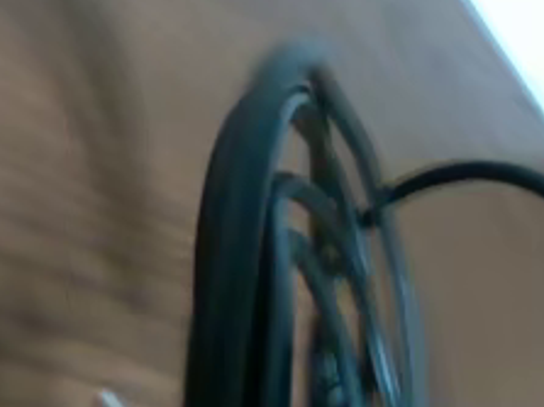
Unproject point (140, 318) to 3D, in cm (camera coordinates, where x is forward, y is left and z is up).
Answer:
(28.2, 4.8, -4.1)

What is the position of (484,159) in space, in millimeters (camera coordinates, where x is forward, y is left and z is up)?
(675, -176, 37)

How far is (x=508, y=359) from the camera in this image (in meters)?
0.72

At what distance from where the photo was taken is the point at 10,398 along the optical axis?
0.756ft

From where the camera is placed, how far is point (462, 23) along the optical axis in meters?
0.63

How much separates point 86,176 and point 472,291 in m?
0.44

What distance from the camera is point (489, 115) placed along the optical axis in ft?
2.27

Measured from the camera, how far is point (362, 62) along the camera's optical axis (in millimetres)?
463

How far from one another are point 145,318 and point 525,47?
55.5 centimetres

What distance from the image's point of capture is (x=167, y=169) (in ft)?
0.98

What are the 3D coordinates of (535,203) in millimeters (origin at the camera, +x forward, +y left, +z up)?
(837, -271, 0)

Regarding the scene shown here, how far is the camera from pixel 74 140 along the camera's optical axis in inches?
10.12

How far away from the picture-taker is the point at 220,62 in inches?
13.17

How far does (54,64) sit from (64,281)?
0.07 meters

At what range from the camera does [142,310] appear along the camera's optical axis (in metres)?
0.28
